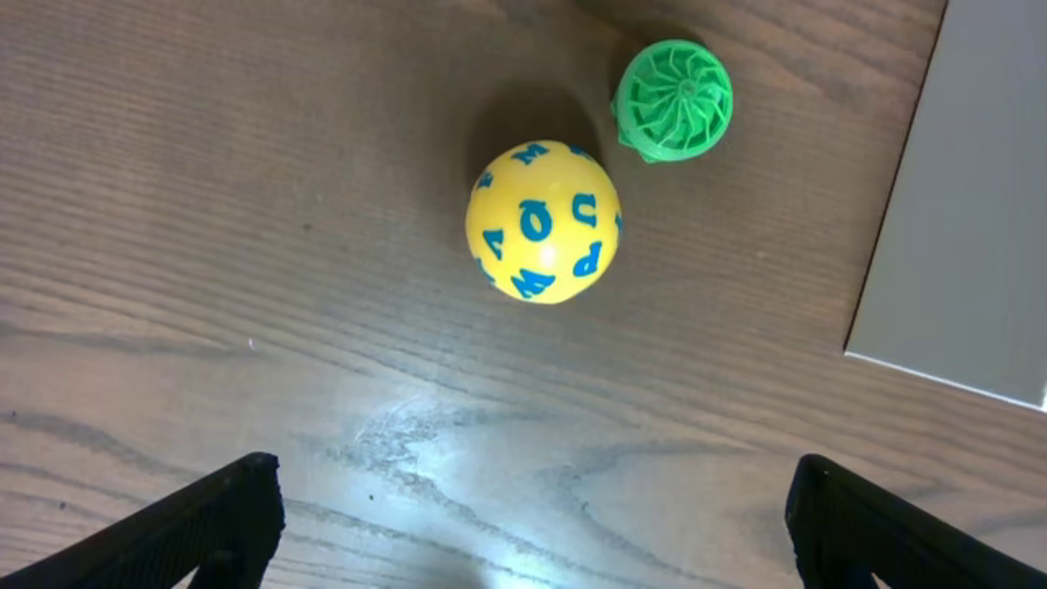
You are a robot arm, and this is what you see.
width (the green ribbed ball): 5.2 cm
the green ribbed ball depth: 22.8 cm
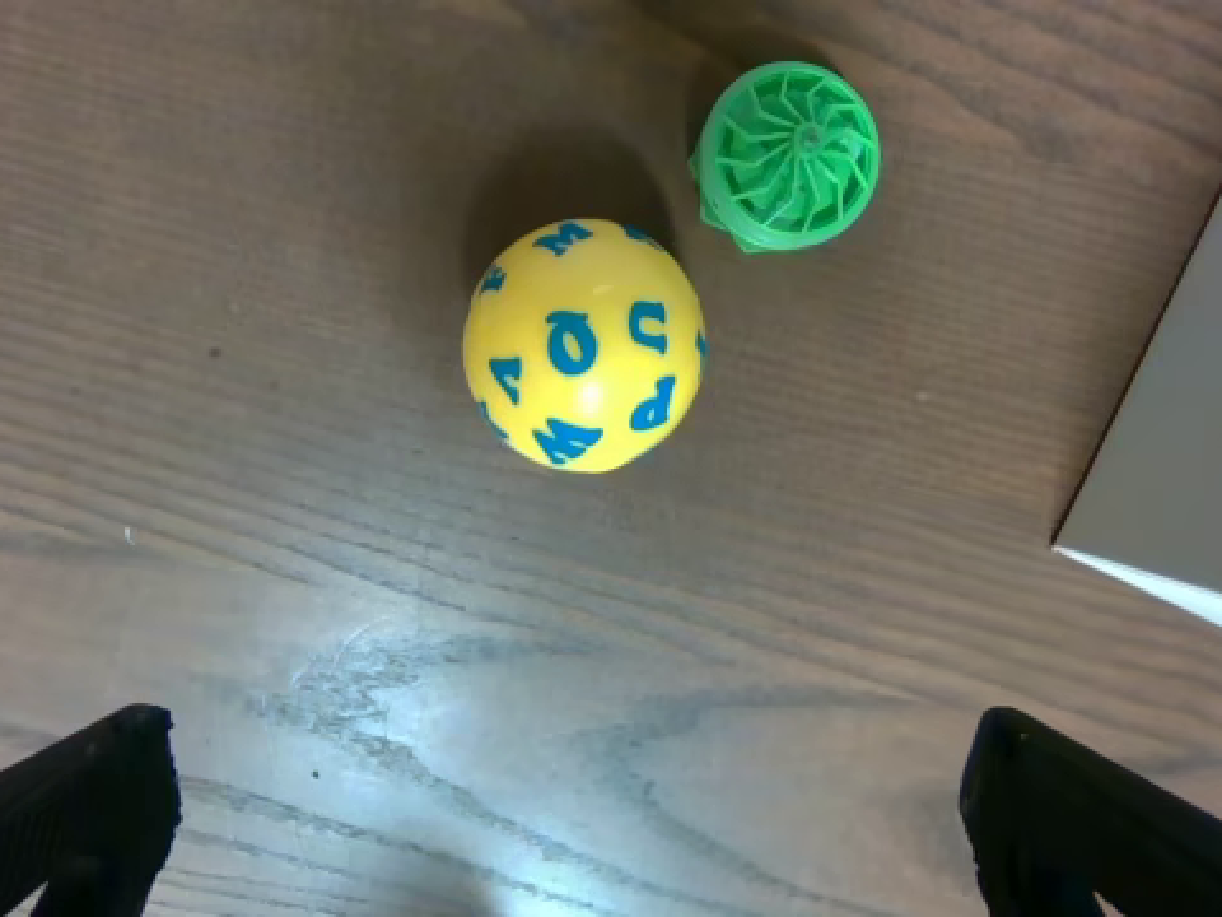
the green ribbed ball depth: 22.6 cm
